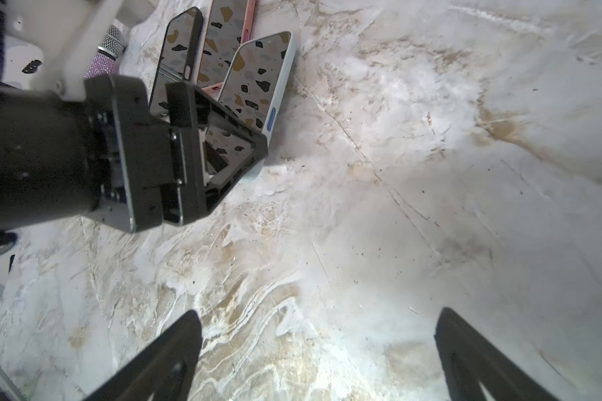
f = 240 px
Estimate the straight-line distance from the gripper tips to the phone at column 182, row 35. [inches]
15.8 in

